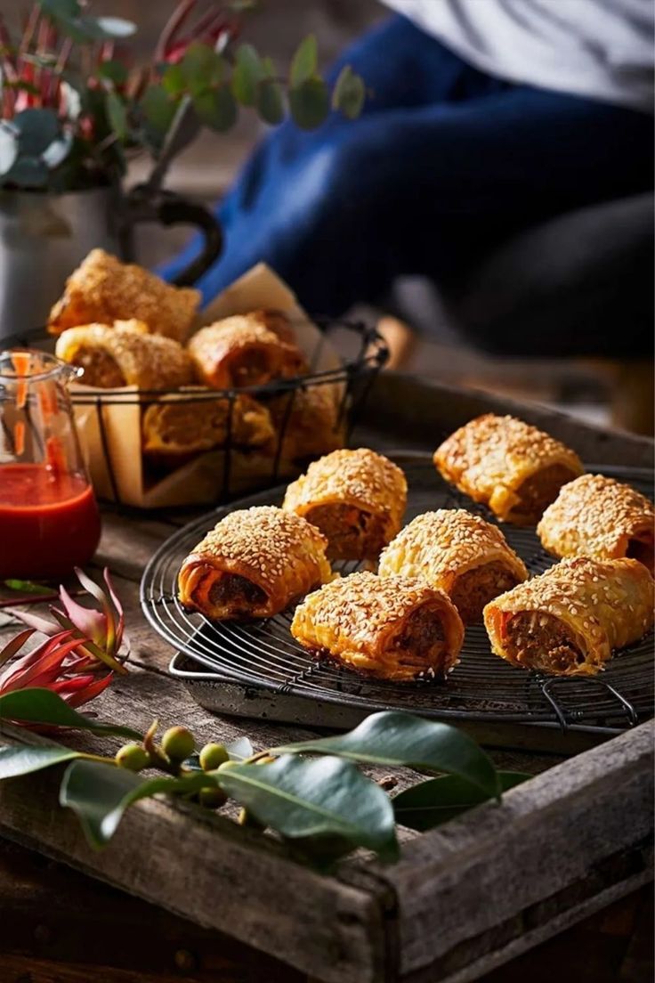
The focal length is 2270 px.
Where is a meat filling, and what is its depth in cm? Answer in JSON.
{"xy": [541, 643], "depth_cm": 105.9}
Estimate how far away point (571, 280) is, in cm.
174.3
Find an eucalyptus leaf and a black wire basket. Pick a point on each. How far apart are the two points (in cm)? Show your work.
Eucalyptus leaf: at (408, 747), depth: about 89.9 cm
Black wire basket: at (224, 461), depth: about 130.0 cm
Difference across the image: about 15.0 cm
Depth difference = 130.0 - 89.9 = 40.1 cm
Straight-line distance = sqrt(difference across the image^2 + depth difference^2) = sqrt(15.0^2 + 40.1^2) = 42.8 cm
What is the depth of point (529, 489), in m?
1.248
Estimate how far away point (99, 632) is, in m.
1.102
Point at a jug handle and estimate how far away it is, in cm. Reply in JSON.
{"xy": [173, 216], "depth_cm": 147.8}
